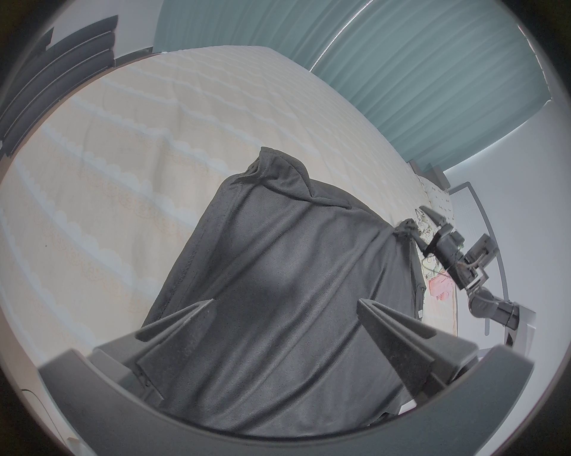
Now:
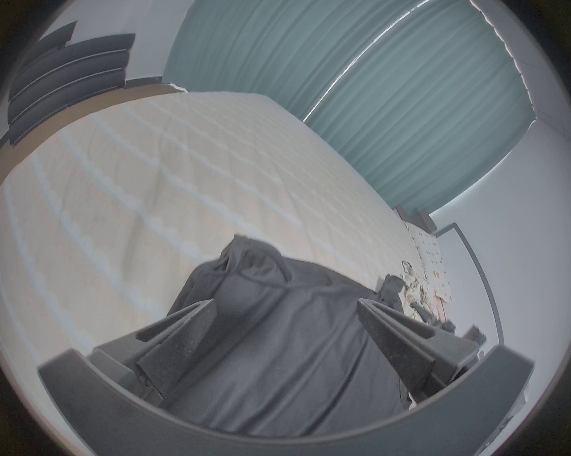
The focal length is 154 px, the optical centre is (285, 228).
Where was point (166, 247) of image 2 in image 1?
[195, 163]
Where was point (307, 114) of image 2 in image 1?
[313, 63]
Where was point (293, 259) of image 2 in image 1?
[315, 180]
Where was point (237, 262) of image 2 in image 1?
[266, 167]
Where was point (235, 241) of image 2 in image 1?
[262, 151]
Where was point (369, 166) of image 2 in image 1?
[381, 117]
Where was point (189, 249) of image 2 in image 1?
[217, 165]
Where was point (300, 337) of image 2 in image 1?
[326, 250]
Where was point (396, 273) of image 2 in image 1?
[410, 217]
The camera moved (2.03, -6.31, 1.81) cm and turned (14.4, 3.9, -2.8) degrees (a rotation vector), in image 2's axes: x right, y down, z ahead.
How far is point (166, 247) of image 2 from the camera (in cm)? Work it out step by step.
Match in image 1: (195, 163)
Lens distortion: too large to triangulate
Depth ≈ 14.9 cm
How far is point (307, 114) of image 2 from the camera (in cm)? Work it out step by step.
Match in image 1: (313, 63)
Lens distortion: too large to triangulate
Depth ≈ 111.1 cm
